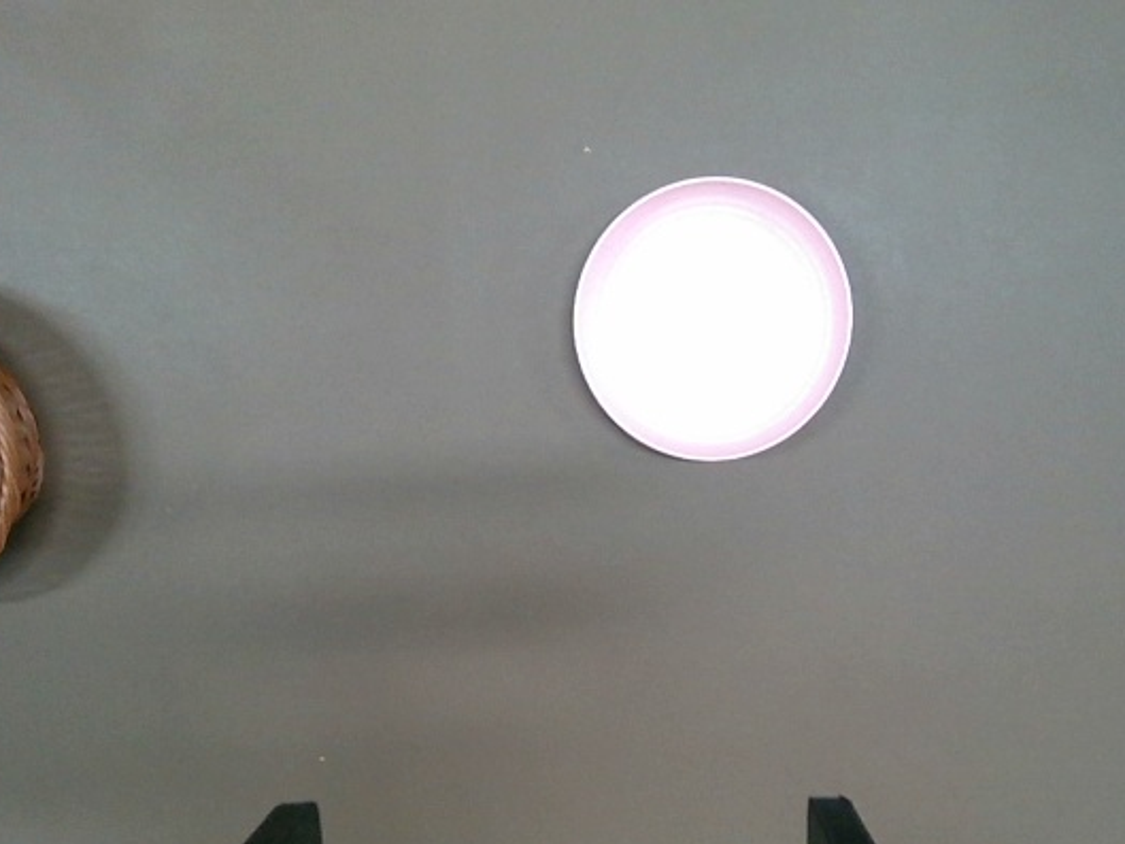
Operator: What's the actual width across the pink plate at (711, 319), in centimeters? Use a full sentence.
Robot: Measured across, the pink plate at (711, 319) comes to 19.6 centimeters.
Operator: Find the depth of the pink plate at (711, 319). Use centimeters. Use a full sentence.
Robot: The range from the camera to the pink plate at (711, 319) is 59.4 centimeters.
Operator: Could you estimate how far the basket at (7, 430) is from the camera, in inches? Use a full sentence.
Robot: Relative to the camera, the basket at (7, 430) sits at a depth of 22.5 inches.
